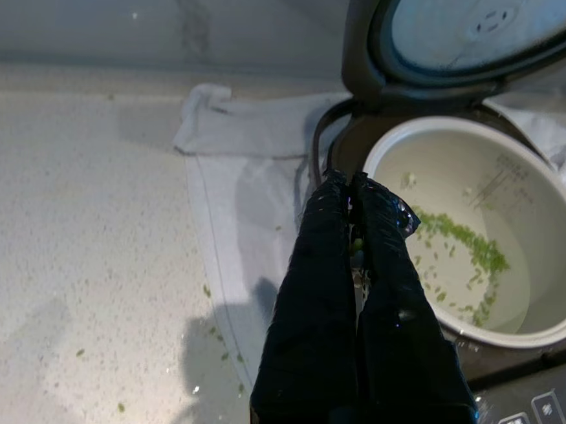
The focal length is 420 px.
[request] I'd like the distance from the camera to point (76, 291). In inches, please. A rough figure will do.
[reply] about 17 inches
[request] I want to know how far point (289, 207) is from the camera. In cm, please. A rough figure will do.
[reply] about 54 centimetres
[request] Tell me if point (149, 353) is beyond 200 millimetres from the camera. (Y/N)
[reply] Y
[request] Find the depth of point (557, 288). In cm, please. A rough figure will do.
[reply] about 38 centimetres
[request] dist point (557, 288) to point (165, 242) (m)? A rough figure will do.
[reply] about 0.41 metres
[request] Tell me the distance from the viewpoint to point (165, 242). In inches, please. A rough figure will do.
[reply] about 19 inches
